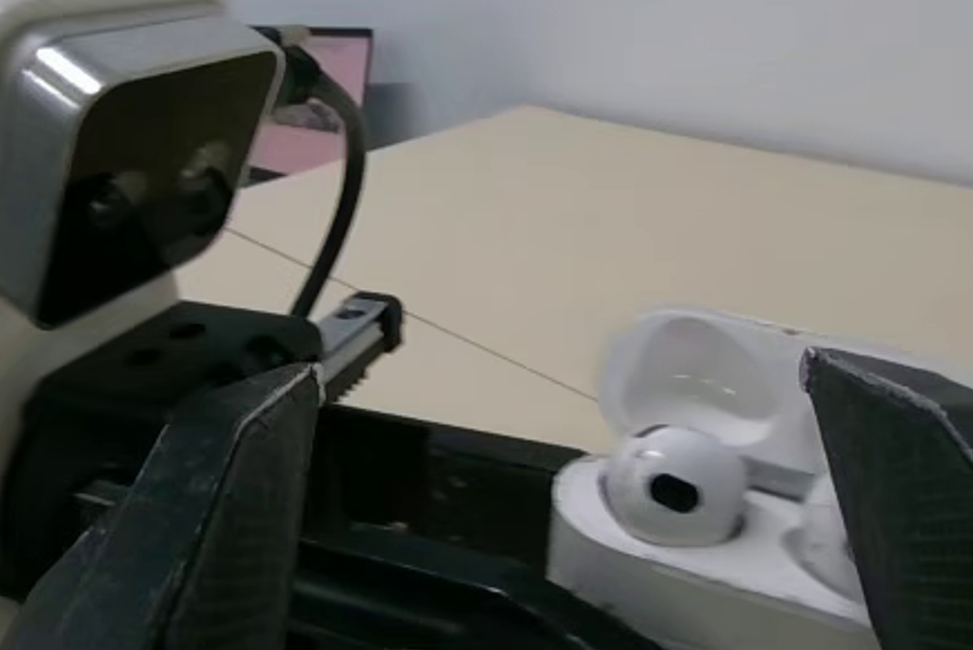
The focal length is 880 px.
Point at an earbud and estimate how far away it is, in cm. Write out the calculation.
Location: (677, 485)
Edge pixels: (603, 486), (746, 486)
Size in the image = 746 − 603 = 143 px
Actual size ≈ 1.7 cm
Distance from the camera = focal length × actual size / size in the image = 880 × 1.7 / 143 = 10.5 cm
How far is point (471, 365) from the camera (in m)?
0.423
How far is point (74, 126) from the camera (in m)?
0.100
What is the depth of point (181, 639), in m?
0.061
